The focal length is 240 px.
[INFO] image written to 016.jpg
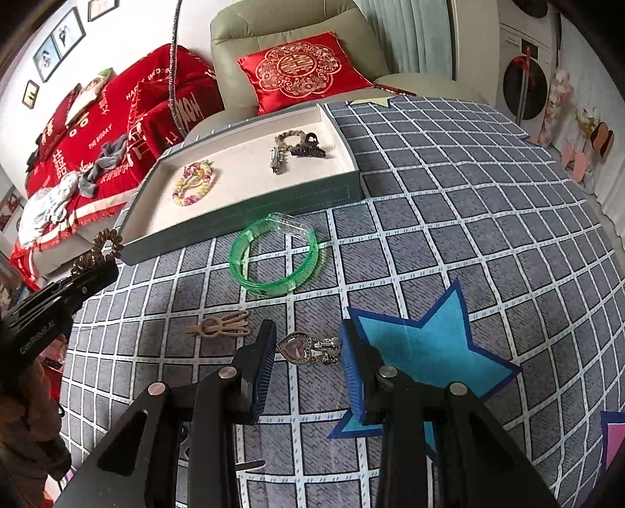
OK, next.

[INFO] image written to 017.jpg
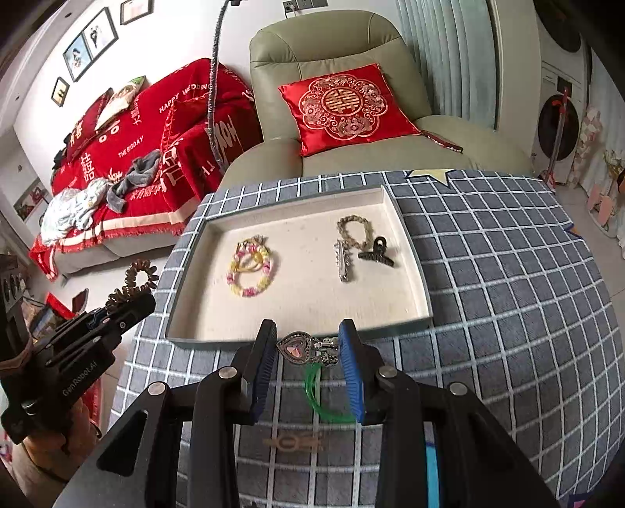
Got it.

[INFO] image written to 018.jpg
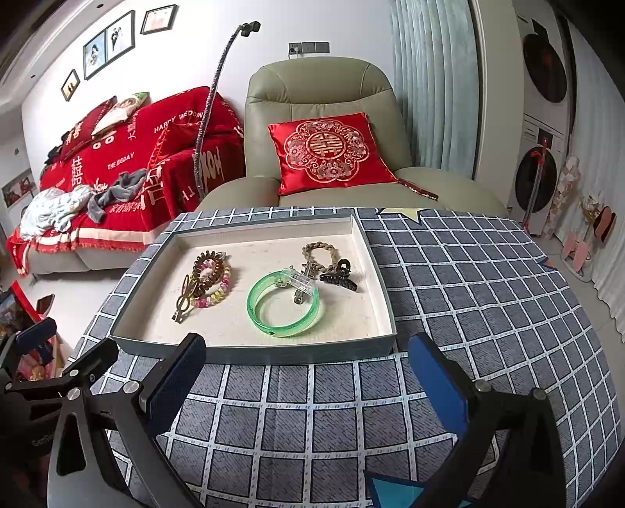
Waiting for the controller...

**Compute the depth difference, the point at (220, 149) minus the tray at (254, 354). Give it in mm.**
By about 892 mm.

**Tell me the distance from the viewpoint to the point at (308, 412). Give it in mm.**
I'd estimate 167 mm.

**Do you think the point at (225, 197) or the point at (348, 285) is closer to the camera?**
Looks like the point at (348, 285).

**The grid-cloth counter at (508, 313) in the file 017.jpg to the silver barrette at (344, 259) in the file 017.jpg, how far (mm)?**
They're about 211 mm apart.

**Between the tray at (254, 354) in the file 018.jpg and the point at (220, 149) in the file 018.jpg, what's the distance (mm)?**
It's about 1188 mm.

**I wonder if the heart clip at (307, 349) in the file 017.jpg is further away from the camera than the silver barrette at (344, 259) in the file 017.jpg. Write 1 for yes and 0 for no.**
0

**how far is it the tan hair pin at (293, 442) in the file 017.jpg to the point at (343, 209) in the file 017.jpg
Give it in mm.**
Approximately 310 mm.

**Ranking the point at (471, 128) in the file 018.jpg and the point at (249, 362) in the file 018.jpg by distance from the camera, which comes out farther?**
The point at (471, 128) in the file 018.jpg is farther.

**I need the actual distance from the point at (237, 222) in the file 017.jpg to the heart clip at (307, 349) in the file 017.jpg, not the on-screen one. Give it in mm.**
The distance is about 296 mm.

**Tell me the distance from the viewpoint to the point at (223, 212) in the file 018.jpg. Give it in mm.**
459 mm or so.

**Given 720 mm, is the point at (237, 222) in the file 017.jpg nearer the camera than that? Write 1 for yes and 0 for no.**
1

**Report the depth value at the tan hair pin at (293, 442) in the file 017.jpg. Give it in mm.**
The tan hair pin at (293, 442) in the file 017.jpg sits about 176 mm away.

